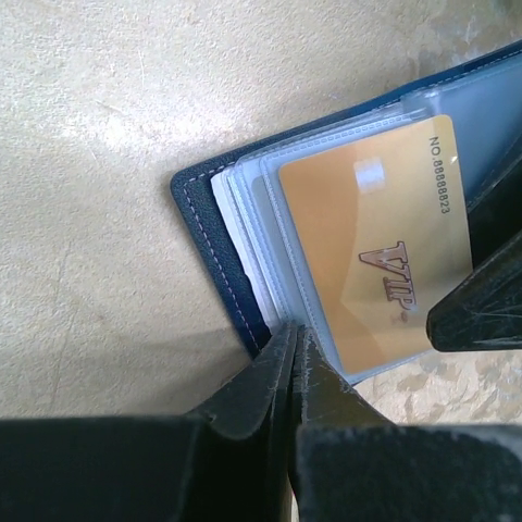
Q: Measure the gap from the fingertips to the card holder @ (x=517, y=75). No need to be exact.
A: 0.11 m
